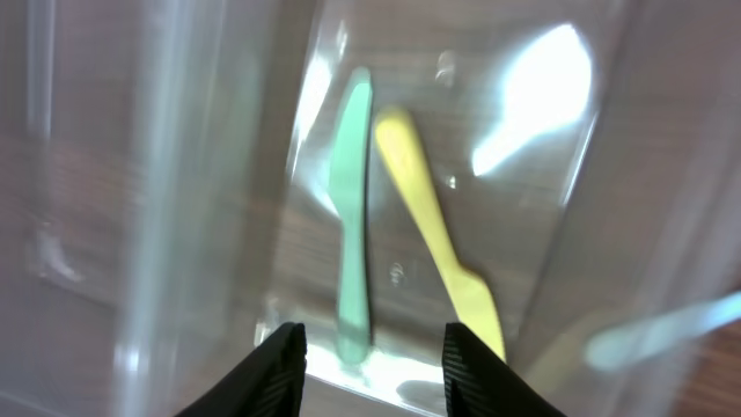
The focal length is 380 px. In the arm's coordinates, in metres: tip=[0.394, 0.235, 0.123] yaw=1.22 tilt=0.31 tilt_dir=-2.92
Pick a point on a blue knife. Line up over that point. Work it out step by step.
Blue knife: at (351, 209)
Where the gripper would land: (406, 227)
Gap right in the image ≈ -0.034 m
Gap up in the image ≈ 0.010 m
Image right, in the arm's axes = (cos(yaw), sin(yaw)) = (cos(1.22), sin(1.22)) = (0.344, 0.939)
Image up, in the arm's axes = (-sin(yaw), cos(yaw)) = (-0.939, 0.344)
Move = gap right * image right + gap up * image up = -0.034 * (0.344, 0.939) + 0.010 * (-0.939, 0.344) = (-0.021, -0.028) m
Goal = tip + move = (0.394, 0.235) + (-0.021, -0.028) = (0.373, 0.207) m
Distance to move = sqrt((-0.021)^2 + (-0.028)^2) = 0.035 m
Lined up already (within 0.02 m)? 0.035 >= 0.02, so no
